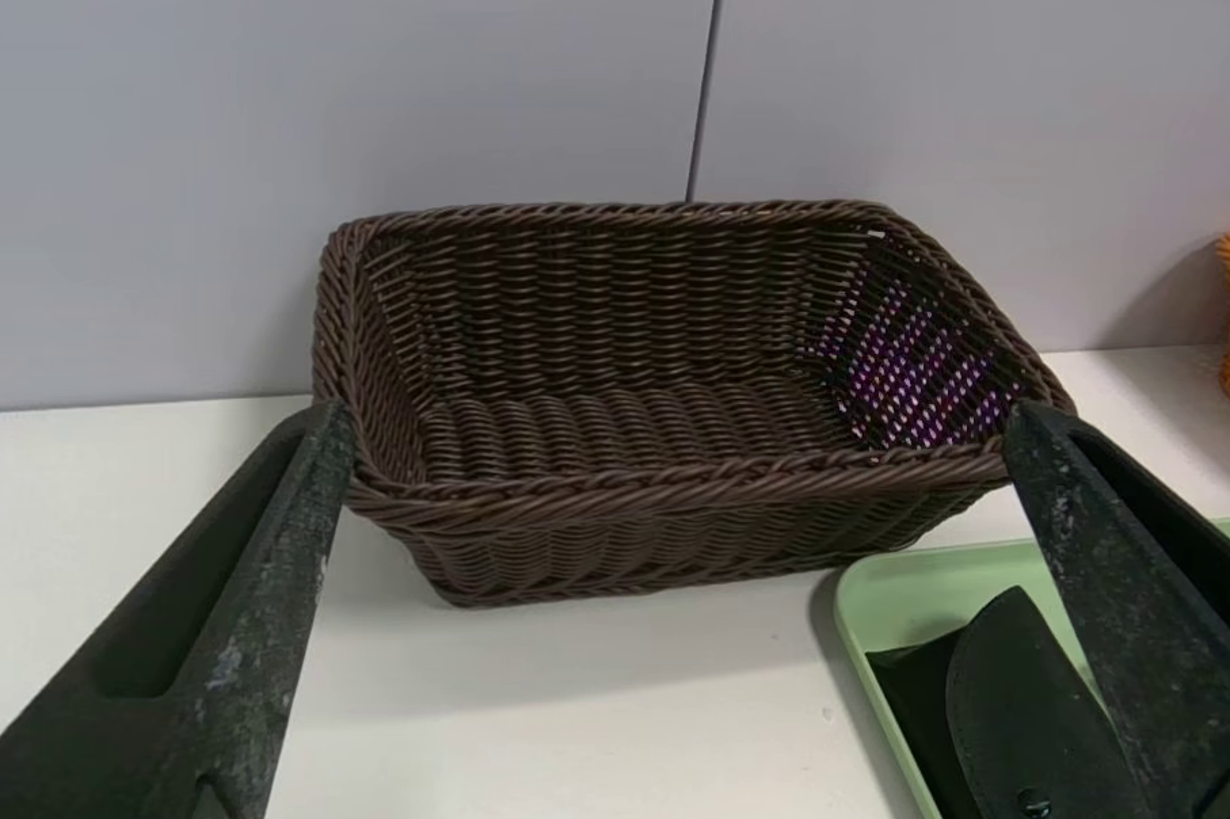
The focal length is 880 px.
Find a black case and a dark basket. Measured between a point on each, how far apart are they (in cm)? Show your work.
Black case: pixel (1040, 765), depth ≈ 30.1 cm
Dark basket: pixel (662, 506), depth ≈ 29.8 cm
Gap across the image ≈ 16.0 cm
Depth gap = 30.1 − 29.8 = 0.3 cm
Total distance = √(gap across the image² + depth gap²) = √(16.0² + 0.3²) = 16.0 cm
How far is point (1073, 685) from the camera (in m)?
0.320
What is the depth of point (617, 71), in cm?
39.6
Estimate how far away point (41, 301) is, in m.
0.419
